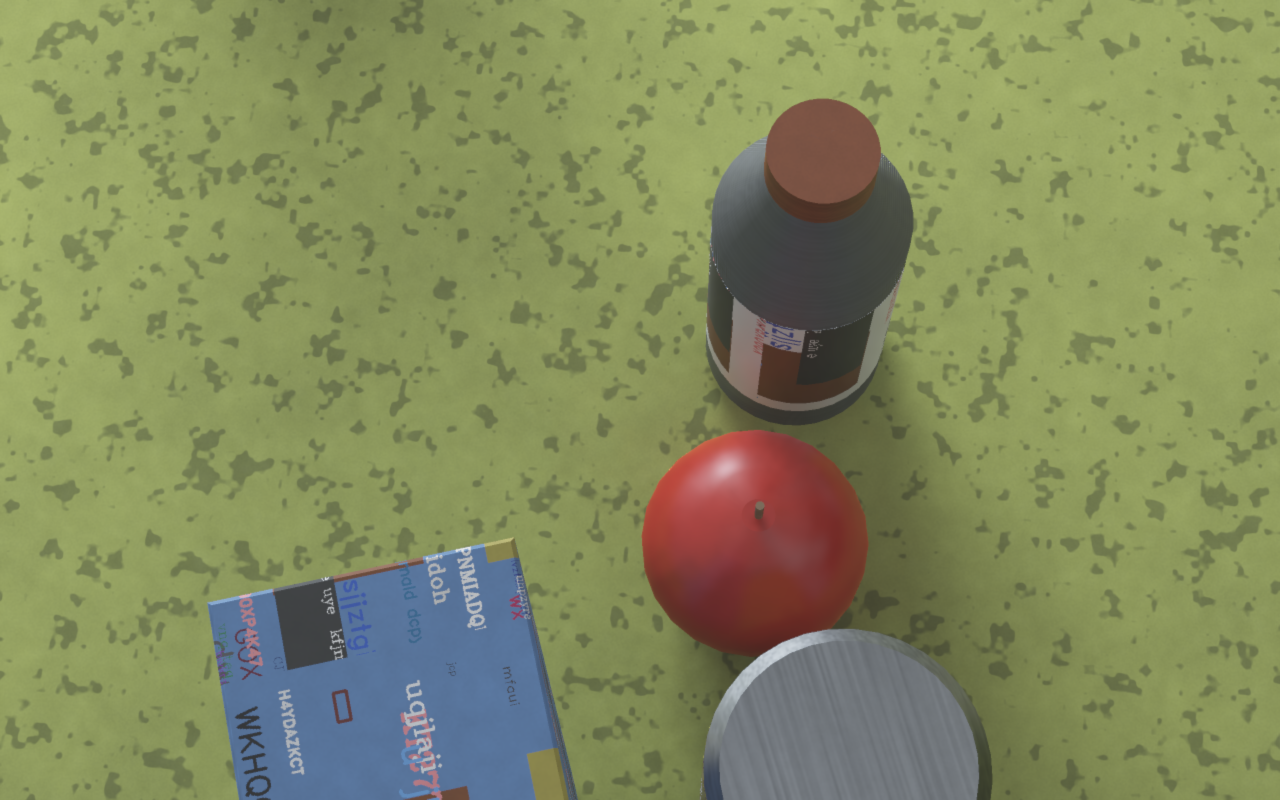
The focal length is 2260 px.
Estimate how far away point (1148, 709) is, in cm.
68.9
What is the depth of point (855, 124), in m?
0.59
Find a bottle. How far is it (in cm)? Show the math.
Location: (805, 264)
Edges: (710, 255), (903, 268)
Size in pixels = √((903 - 710)² + (268 - 255)²) = 193 px
Real size ≈ 5.4 cm
Depth = focal length · real size / size in pixels = 2260 · 5.4 / 193 = 63.2 cm
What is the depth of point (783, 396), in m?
0.69
